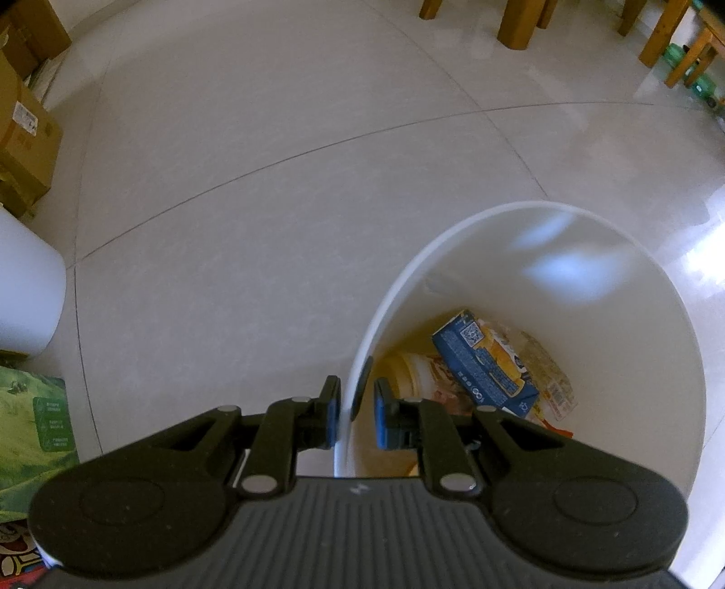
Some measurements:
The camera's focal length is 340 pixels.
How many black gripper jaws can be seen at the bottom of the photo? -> There are two gripper jaws.
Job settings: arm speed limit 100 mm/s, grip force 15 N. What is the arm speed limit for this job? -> 100 mm/s
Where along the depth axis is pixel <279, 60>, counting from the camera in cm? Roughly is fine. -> Its depth is about 55 cm.
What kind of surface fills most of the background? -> A pale tiled floor
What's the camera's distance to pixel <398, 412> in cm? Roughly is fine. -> Maybe 11 cm.
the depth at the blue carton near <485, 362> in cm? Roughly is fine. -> The camera is 26 cm from the blue carton near <485, 362>.
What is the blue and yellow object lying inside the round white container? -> A small box
